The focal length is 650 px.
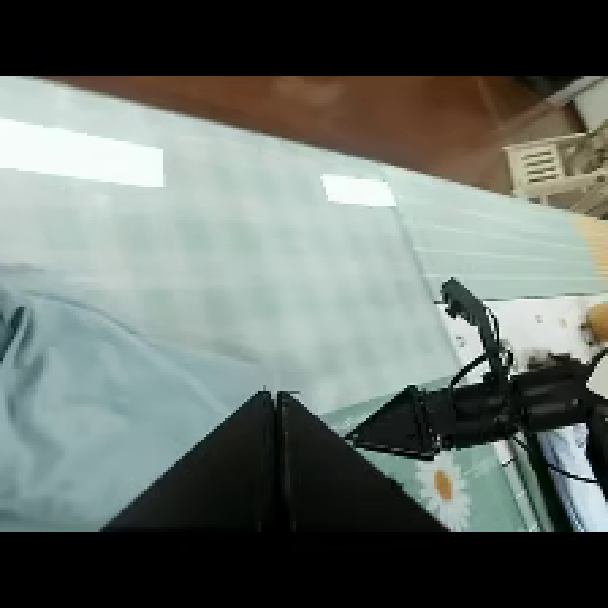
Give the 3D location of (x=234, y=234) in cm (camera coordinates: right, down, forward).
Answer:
(-5.3, -8.7, 71.1)

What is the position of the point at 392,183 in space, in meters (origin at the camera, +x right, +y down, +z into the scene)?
(0.175, -0.212, 1.053)

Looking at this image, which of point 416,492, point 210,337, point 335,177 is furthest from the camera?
point 335,177

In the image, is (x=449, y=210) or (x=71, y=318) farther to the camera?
(x=449, y=210)

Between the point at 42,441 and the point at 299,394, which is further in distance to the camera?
the point at 299,394

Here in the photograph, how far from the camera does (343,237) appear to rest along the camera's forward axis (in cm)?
87.4

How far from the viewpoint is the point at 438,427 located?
0.579 metres

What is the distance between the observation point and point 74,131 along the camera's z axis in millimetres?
601

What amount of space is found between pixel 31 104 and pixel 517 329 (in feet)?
3.040

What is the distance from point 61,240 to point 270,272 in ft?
0.833

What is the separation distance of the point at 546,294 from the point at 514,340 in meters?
0.295

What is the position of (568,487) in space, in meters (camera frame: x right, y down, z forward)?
(0.442, 0.268, 1.011)

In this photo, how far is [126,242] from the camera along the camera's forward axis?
0.593m

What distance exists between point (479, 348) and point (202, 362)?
0.583 metres

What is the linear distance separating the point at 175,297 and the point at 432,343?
460 mm

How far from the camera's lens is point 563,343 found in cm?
135.4

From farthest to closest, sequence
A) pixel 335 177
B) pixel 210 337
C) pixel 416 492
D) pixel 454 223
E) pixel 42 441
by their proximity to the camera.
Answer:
pixel 454 223, pixel 335 177, pixel 416 492, pixel 210 337, pixel 42 441

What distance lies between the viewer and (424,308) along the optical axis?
96.5cm

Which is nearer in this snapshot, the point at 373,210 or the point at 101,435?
the point at 101,435

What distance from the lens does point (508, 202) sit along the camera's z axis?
146.0 cm

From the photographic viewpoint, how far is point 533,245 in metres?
1.464

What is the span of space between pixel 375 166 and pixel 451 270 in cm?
21.6

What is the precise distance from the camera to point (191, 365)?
1.946ft
